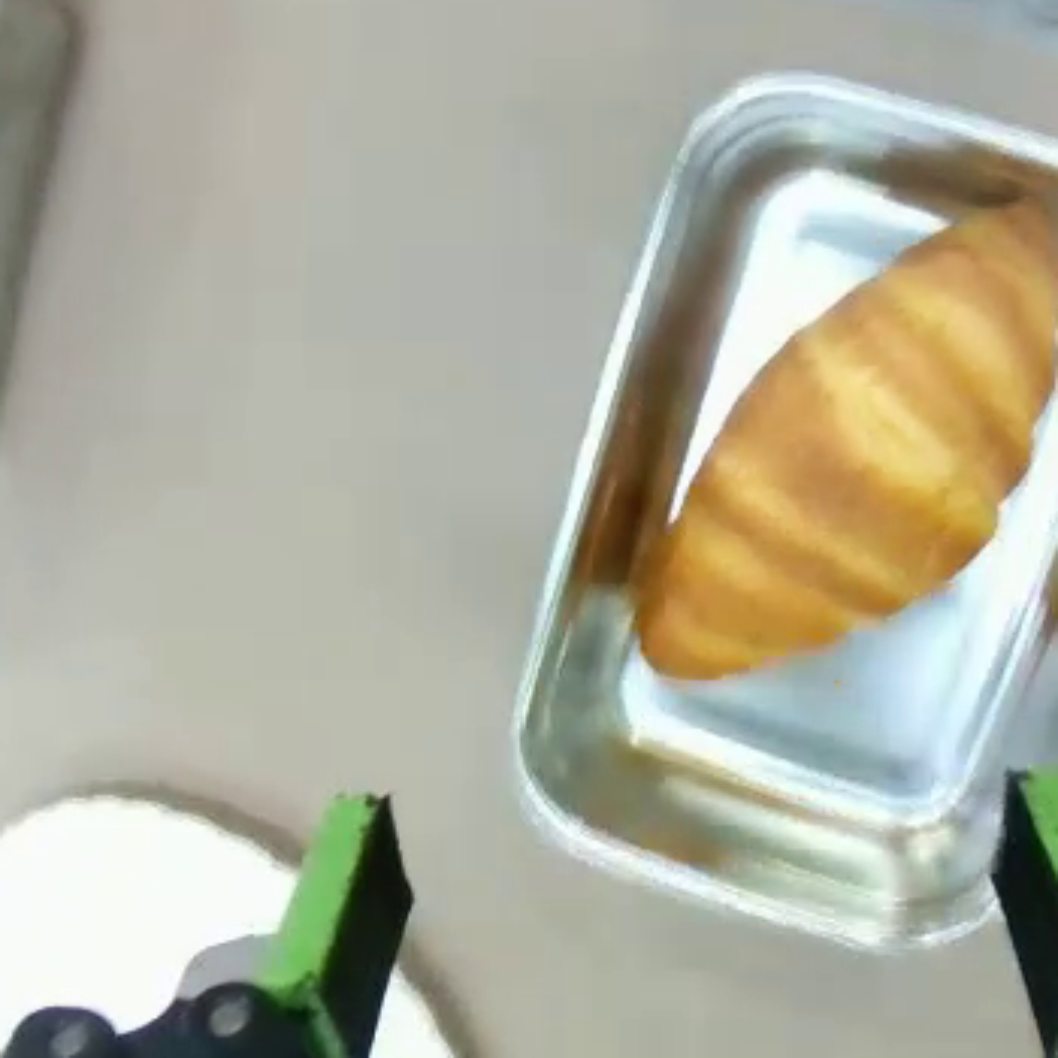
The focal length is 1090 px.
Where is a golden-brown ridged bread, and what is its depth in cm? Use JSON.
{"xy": [853, 485], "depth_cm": 23.7}
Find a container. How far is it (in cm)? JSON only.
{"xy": [817, 790], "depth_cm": 29.4}
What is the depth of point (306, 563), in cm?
31.7
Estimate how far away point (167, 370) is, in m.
0.317
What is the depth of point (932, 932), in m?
0.239
